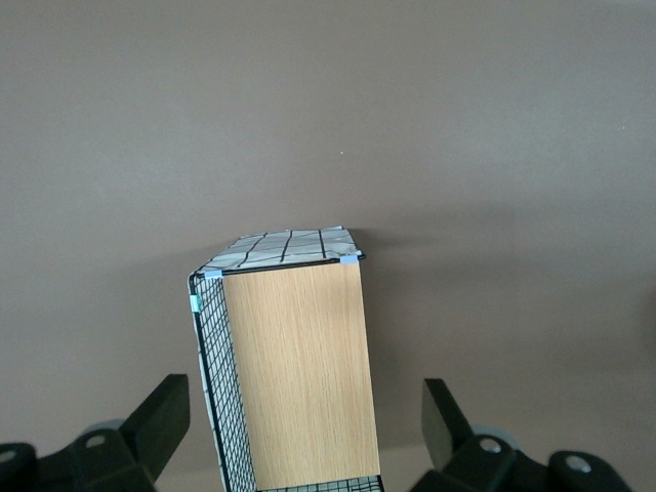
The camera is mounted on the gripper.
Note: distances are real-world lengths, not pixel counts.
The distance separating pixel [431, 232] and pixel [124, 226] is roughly 16.9 in.
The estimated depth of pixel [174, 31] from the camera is 20.4 in.
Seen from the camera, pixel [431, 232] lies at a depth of 22.3 in.
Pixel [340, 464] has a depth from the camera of 16.9 in.
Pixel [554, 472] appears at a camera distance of 3.6 in.
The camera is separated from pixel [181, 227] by 21.8 in.
